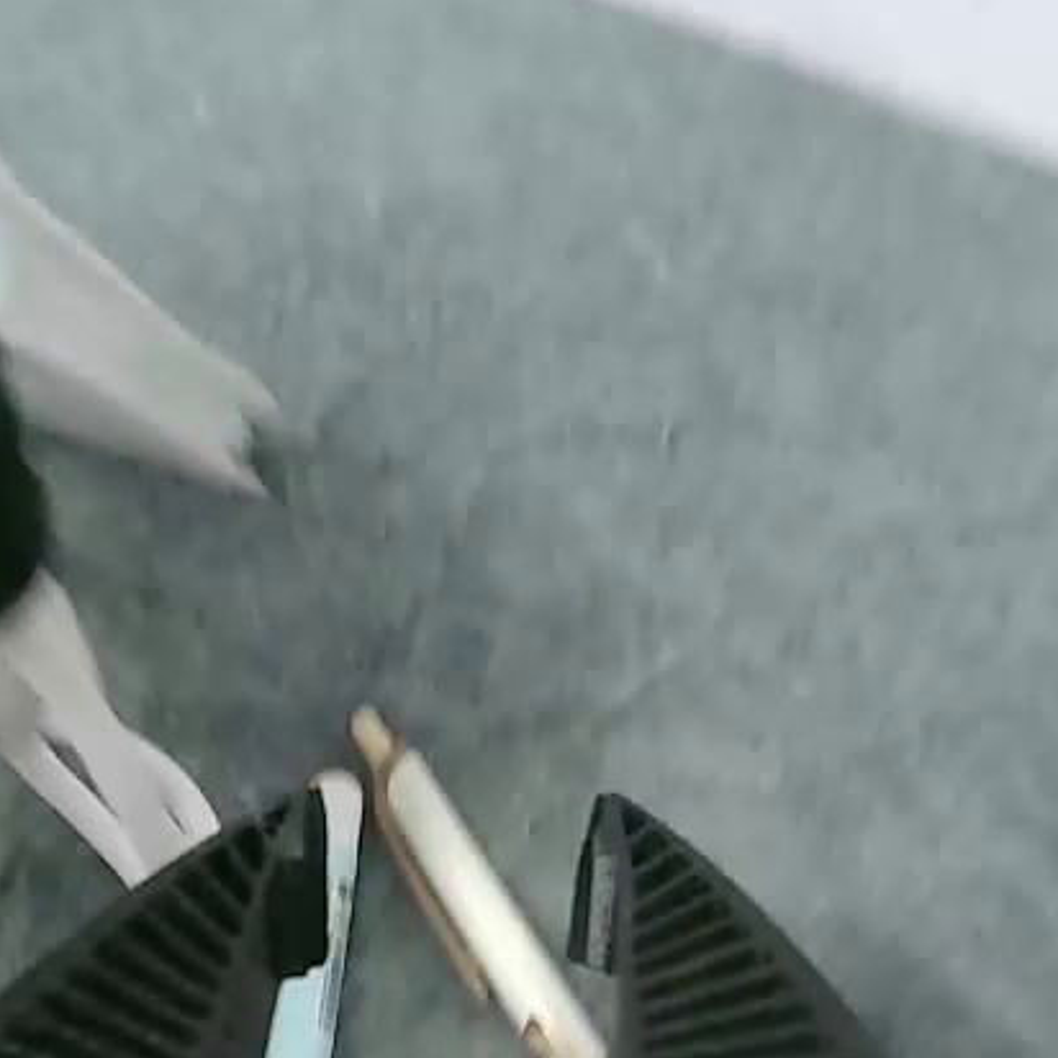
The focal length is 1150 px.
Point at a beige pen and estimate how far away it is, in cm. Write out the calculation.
Location: (473, 923)
Opposite edges: (448, 953), (519, 906)
Apparent size = sqrt((519 - 448)**2 + (953 - 906)**2) = 85 px
Physical size ~ 1.6 cm
Distance = focal length * physical size / apparent size = 1150 * 1.6 / 85 = 21.6 cm
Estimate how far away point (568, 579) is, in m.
0.28
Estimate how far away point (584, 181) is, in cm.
36.9
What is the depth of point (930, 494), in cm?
29.9
